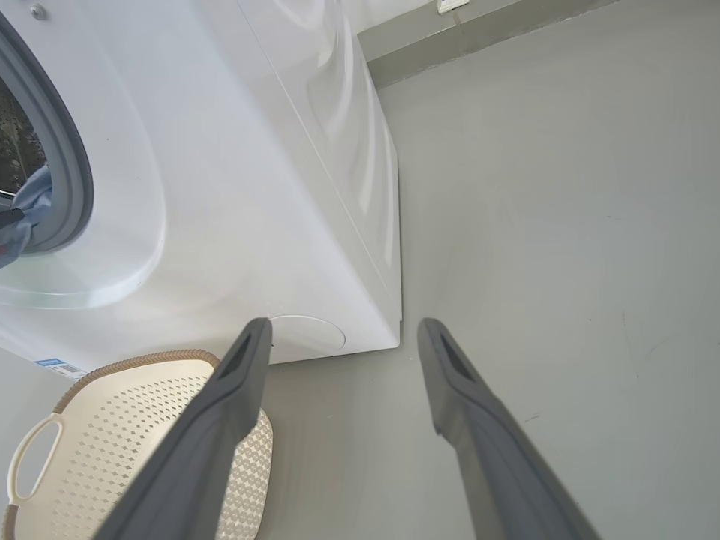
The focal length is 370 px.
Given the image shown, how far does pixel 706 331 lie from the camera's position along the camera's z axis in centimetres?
36.5

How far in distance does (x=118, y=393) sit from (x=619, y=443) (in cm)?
58.1

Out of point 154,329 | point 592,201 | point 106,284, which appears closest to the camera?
point 106,284

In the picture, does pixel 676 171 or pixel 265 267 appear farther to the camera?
pixel 676 171

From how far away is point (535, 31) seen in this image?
2.534 ft

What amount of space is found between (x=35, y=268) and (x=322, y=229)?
34.2 cm

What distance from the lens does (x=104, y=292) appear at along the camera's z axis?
0.392 m

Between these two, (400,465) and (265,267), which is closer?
(265,267)

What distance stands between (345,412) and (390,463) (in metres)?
0.080

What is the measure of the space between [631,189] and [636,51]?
32.3 centimetres

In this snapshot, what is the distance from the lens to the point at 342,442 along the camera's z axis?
42.7cm

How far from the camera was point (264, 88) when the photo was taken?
0.762 ft

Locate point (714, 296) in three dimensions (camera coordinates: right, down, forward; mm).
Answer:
(357, 27, 379)

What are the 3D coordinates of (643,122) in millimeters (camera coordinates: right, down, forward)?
(403, -210, 534)

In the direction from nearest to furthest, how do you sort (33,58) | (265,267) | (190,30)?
(190,30) → (33,58) → (265,267)

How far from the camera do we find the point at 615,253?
17.38 inches

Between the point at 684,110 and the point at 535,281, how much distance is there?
0.343 meters

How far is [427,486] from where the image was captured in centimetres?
37.0

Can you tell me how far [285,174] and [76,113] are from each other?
0.502 ft

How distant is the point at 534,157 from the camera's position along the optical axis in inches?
22.53

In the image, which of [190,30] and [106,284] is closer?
[190,30]

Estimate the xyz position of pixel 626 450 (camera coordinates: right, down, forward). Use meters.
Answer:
(0.237, 0.160, 0.334)

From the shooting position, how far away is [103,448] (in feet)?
1.543
